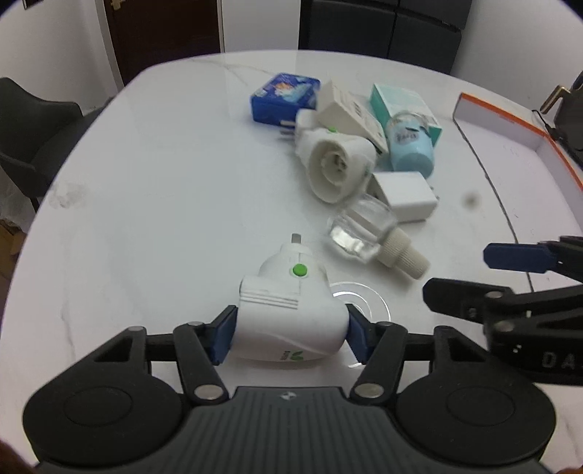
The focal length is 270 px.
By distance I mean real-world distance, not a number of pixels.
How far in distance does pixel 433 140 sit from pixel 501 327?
0.911ft

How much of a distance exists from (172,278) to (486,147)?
43.2 centimetres

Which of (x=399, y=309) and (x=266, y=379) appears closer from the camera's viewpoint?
(x=266, y=379)

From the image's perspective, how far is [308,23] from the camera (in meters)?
0.916

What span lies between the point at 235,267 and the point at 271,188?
0.264ft

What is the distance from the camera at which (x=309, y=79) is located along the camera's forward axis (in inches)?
11.62

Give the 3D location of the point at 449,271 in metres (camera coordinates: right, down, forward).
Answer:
(0.130, 0.017, 0.198)

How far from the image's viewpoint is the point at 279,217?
0.216m

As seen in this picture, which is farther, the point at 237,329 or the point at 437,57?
the point at 437,57

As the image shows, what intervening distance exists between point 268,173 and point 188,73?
32.1cm

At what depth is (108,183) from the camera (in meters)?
0.232

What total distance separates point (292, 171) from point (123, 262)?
16.7 centimetres

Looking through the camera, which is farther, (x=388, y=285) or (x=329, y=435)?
(x=388, y=285)

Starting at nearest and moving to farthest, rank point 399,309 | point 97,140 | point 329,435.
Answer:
point 329,435 < point 399,309 < point 97,140

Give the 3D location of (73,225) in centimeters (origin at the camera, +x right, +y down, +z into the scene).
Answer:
(-21.3, -2.4, 20.2)

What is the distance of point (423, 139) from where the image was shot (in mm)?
221

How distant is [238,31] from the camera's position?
0.898 meters

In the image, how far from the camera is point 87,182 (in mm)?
233

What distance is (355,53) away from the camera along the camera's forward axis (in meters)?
1.049

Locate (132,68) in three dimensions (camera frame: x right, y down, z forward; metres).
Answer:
(-1.317, -1.501, 1.588)

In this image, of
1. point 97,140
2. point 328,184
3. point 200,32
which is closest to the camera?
point 328,184

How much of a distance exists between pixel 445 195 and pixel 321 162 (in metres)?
0.140

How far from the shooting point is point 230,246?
19.9 centimetres
